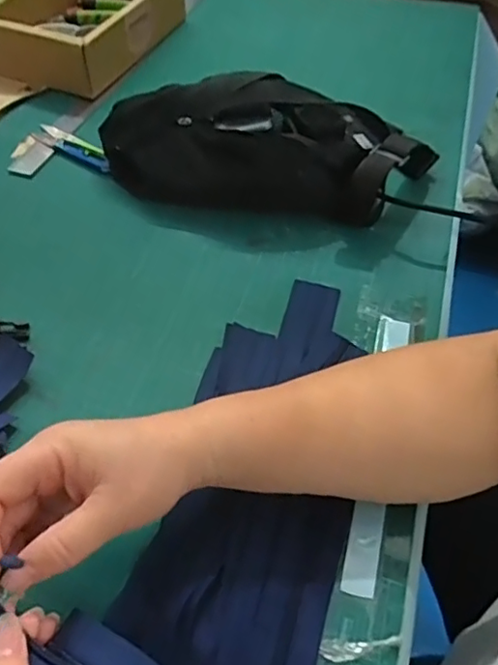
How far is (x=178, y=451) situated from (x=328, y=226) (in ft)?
0.990

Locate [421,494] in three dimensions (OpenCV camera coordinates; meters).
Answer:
(0.105, 0.099, 0.358)

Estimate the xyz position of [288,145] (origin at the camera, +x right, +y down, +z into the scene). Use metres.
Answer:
(0.034, -0.162, 0.499)

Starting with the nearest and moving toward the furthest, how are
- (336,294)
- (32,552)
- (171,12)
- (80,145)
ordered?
(32,552)
(336,294)
(80,145)
(171,12)

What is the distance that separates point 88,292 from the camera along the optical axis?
0.485 metres

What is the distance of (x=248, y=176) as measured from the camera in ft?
1.674

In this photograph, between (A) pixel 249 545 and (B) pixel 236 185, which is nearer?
(A) pixel 249 545

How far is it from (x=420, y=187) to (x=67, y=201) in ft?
1.140

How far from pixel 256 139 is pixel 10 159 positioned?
27.7 centimetres

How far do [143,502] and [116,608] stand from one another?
90 mm

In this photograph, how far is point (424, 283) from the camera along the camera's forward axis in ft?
1.628

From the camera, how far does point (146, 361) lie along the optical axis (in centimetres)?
44.7

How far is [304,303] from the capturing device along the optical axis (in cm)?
48.8

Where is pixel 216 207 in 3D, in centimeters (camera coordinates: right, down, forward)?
(-3.1, -11.8, 54.1)

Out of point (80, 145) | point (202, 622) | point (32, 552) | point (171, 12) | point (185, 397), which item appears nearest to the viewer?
point (32, 552)

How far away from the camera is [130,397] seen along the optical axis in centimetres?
43.2

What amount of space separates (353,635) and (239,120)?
1.379 ft

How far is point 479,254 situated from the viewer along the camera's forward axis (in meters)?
1.507

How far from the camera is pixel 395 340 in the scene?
18.71 inches

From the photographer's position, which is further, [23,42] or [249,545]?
[23,42]

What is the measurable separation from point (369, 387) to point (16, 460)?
19.7cm

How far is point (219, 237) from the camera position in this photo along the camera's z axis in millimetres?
531
